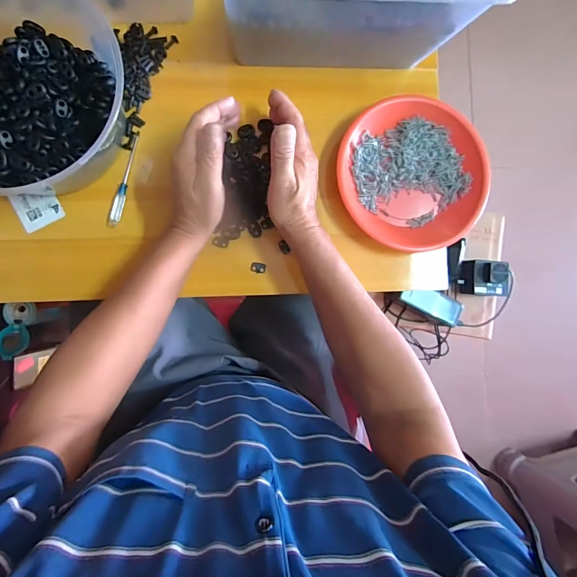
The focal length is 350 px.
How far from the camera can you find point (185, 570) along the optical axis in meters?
0.202

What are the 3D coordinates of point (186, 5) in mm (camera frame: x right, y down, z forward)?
(-127, -352, 400)

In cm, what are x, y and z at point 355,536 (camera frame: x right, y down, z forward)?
(4.3, 16.3, 24.6)

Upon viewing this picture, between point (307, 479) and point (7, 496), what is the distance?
21.4 cm

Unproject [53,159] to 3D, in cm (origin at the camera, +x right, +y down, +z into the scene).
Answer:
(-26.6, -14.6, 36.0)

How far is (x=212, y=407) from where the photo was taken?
1.230 ft

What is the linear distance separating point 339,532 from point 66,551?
16.8cm

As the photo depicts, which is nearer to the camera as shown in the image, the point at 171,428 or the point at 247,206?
the point at 171,428

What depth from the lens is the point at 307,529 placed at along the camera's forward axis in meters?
0.248

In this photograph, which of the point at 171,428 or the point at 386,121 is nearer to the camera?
the point at 171,428

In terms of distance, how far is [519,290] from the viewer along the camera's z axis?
5.595 ft

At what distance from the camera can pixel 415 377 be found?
14.35 inches

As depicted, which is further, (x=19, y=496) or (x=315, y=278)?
(x=315, y=278)

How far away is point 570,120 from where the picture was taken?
1.389 meters

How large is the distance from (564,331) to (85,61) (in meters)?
1.828

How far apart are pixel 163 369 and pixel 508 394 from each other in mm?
1794

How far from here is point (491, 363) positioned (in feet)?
5.863

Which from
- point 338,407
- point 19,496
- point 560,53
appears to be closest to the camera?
point 19,496

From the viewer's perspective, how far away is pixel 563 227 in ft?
4.765

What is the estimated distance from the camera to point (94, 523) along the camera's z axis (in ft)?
0.714

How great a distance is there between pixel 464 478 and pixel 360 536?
10.4cm

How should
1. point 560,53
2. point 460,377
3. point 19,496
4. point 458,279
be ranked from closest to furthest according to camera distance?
1. point 19,496
2. point 458,279
3. point 460,377
4. point 560,53

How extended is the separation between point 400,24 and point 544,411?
1777mm
